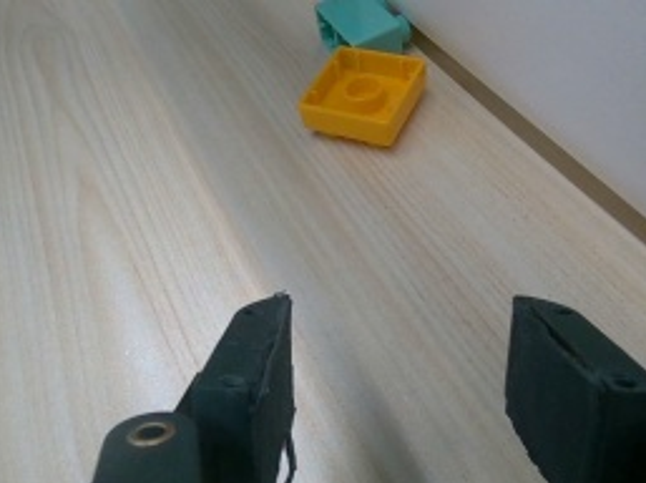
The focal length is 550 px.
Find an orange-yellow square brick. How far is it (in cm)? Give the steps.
Pixel: (360, 99)
Opposite edges: (315, 83), (413, 105)
Span in pixels = √((413 − 315)² + (105 − 83)²) = 100 px
Real span ≈ 3.3 cm
Depth = focal length × real span ÷ span in pixels = 550 × 3.3 ÷ 100 = 18.1 cm
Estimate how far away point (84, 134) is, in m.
0.20
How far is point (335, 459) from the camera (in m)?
0.13
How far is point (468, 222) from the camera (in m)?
0.16
